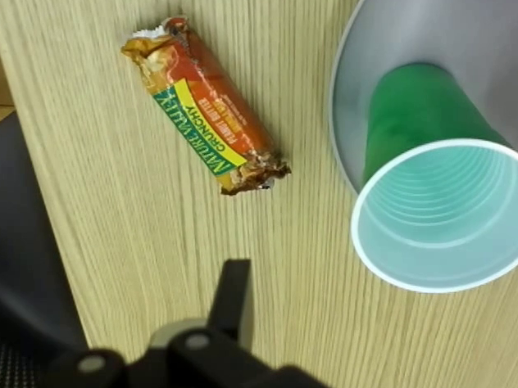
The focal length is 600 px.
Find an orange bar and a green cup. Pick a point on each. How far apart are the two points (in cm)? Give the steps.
Orange bar: at (206, 109), depth ≈ 34.7 cm
Green cup: at (451, 187), depth ≈ 34.0 cm
Gap across the image ≈ 14.7 cm
Depth gap = 34.7 − 34.0 = 0.7 cm
Distance = √(gap across the image² + depth gap²) = √(14.7² + 0.7²) = 14.7 cm
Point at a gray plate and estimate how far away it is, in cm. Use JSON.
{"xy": [468, 6], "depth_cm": 33.8}
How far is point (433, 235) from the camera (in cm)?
32.7
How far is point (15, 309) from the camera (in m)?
0.89
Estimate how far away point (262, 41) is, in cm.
35.4
